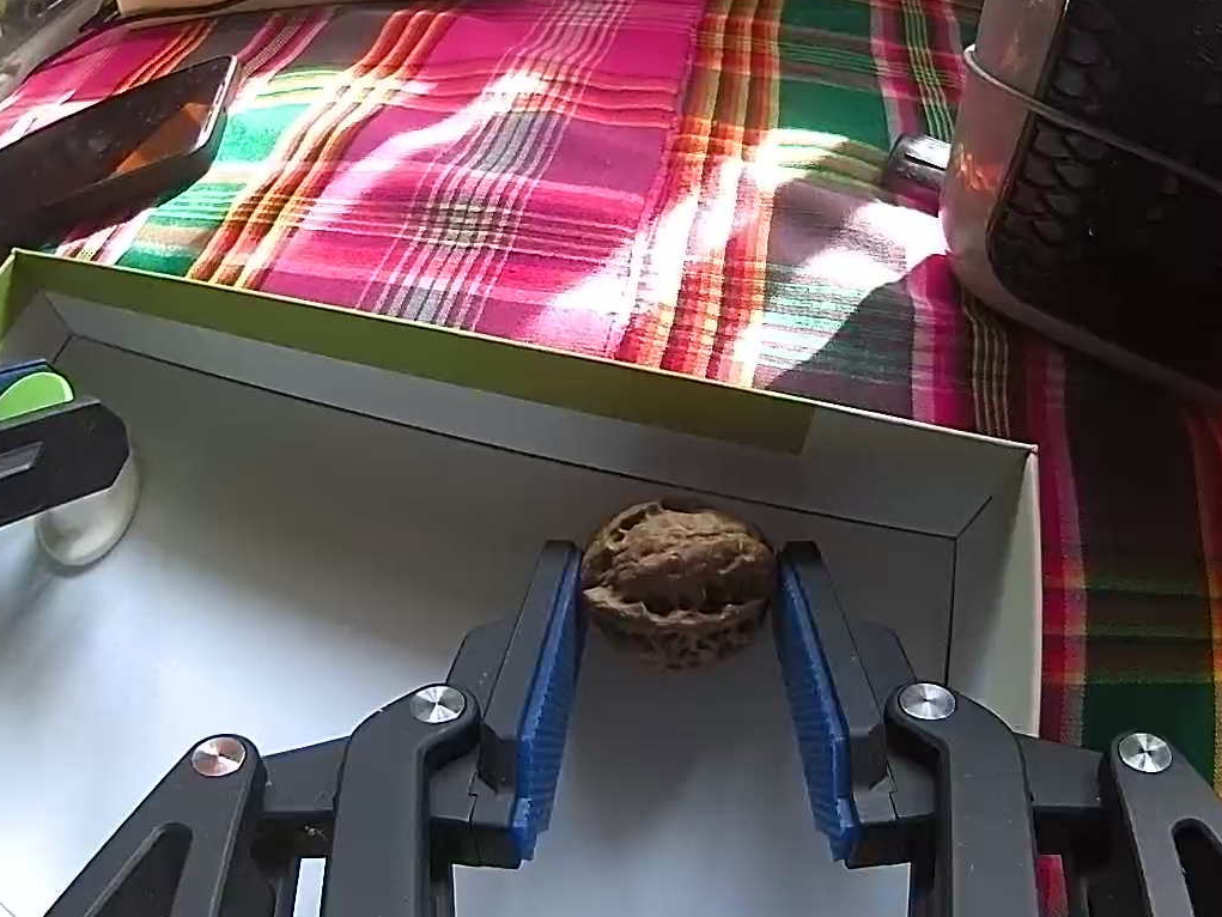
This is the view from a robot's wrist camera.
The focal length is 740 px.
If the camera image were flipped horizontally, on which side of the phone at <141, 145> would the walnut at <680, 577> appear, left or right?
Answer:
left
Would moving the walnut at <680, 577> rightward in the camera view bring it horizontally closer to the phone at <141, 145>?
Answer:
no
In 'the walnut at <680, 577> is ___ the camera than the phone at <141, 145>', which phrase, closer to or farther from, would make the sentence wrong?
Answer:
farther from
